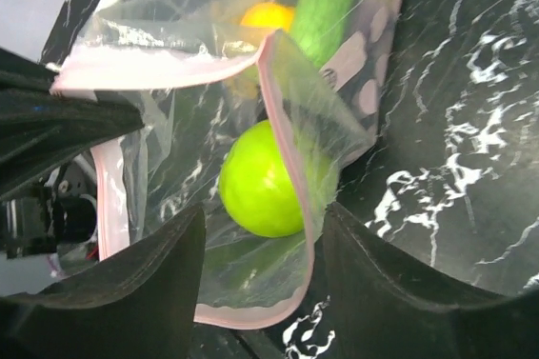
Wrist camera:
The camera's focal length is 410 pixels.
Operator question: is the dark green ridged toy vegetable to the gripper's left in this view? Return a boolean.
Answer:
false
How much farther forward along the gripper's pointing direction is the dark green ridged toy vegetable than the fingertips? (in cm) Digits only.
Answer:
22.0
